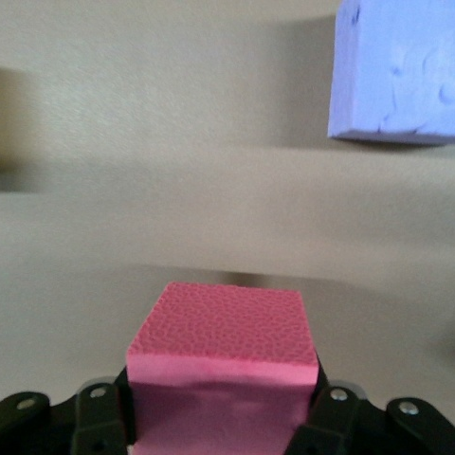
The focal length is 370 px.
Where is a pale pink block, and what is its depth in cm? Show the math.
Location: (222, 360)
Endpoints: (128, 368), (318, 368)
Span in the image = 318 − 128 = 190 px
Physical span ≈ 5.9 cm
Distance = focal length × physical span ÷ span in the image = 370 × 5.9 ÷ 190 = 11.5 cm
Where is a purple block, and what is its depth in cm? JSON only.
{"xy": [430, 71], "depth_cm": 12.5}
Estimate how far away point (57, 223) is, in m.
0.212
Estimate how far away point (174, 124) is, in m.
0.195
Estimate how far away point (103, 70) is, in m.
0.192
